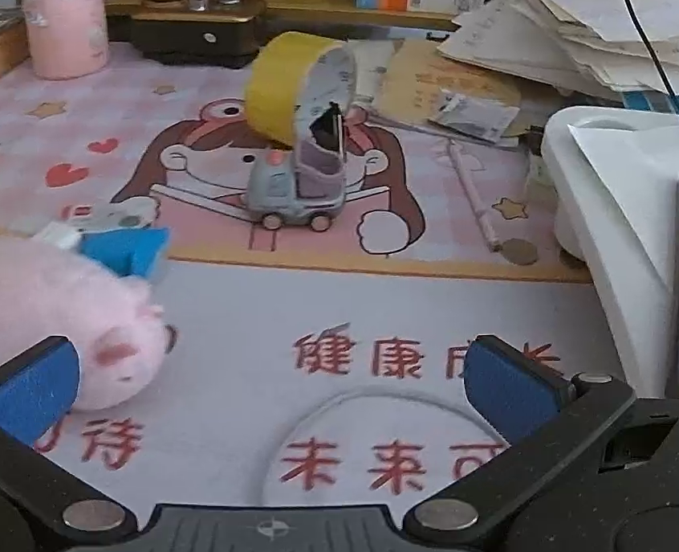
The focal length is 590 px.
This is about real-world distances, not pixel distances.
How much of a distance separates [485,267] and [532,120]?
206mm

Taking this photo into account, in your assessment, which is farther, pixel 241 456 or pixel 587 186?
pixel 587 186

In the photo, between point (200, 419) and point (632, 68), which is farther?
point (632, 68)

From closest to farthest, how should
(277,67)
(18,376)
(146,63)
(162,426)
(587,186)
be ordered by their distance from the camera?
(18,376), (162,426), (587,186), (277,67), (146,63)

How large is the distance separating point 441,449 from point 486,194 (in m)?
0.214

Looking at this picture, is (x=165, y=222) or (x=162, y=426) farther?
(x=165, y=222)

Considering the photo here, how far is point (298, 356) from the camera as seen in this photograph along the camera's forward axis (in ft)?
0.974

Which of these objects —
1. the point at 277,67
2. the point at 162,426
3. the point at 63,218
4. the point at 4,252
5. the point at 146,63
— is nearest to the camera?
the point at 4,252

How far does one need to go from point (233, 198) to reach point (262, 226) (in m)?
0.037

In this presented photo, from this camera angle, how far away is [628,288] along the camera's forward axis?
10.30 inches

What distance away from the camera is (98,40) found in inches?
21.21

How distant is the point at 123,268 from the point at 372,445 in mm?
161

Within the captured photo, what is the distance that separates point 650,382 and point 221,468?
0.184 metres

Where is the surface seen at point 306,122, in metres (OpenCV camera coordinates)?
(-0.023, -0.110, 0.423)

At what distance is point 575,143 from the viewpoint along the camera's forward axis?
1.096 feet

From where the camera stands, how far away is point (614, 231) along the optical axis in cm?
28.6

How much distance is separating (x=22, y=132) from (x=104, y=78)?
12.3 centimetres

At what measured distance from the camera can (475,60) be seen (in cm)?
55.1

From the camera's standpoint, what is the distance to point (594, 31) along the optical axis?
0.416 meters

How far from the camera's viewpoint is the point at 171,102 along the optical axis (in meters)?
0.502

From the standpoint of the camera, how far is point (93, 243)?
315 millimetres

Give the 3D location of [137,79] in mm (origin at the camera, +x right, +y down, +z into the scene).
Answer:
(-196, -190, 540)

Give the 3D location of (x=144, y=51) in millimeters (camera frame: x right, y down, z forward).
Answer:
(-199, -230, 566)
